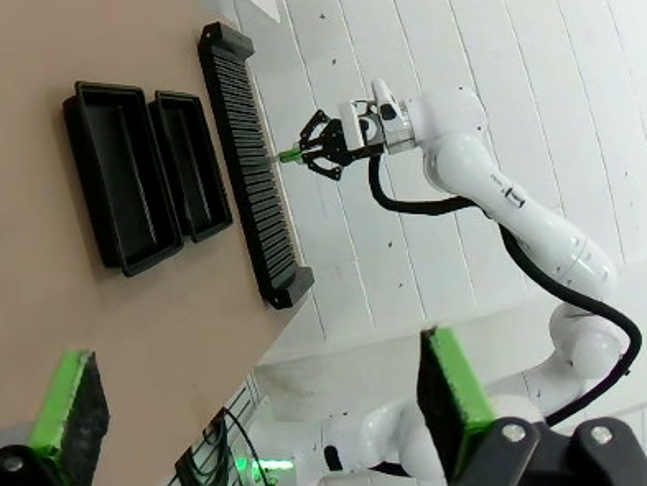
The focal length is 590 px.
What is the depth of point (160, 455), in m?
0.54
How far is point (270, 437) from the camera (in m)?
1.03
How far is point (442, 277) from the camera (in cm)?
203.8
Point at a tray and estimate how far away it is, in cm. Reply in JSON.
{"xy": [142, 228], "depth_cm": 63.6}
